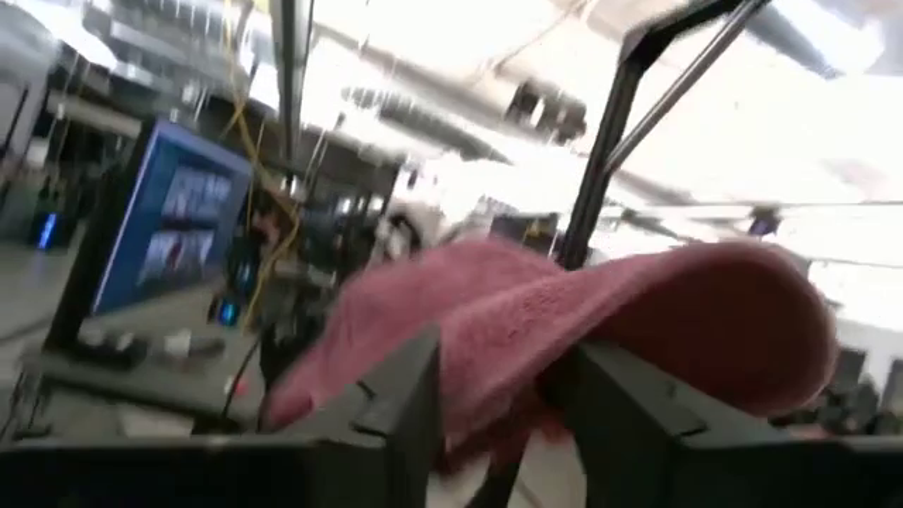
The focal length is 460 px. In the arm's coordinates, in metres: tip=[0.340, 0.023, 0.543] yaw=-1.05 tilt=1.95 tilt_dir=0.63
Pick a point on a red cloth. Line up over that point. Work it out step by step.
Red cloth: at (713, 309)
Where the gripper would land: (470, 436)
Error right in the image ≈ 0.039 m
Error up in the image ≈ -0.016 m (as if seen from straight overhead; perspective puts the point's pixel above the landing spot)
Image right, in the arm's axes = (cos(yaw), sin(yaw)) = (cos(-1.05), sin(-1.05)) = (0.498, -0.867)
Image up, in the arm's axes = (-sin(yaw), cos(yaw)) = (0.867, 0.498)
Move = error right × image right + error up × image up = 0.039 × (0.498, -0.867) + (-0.016) × (0.867, 0.498) = (0.006, -0.042) m
New position = tip + move = (0.340, 0.023) + (0.006, -0.042) = (0.346, -0.019) m
Distance to move = √(0.006² + (-0.042)²) = 0.042 m
Lined up before the move (within 0.02 m)? 0.042 ≥ 0.02, so no
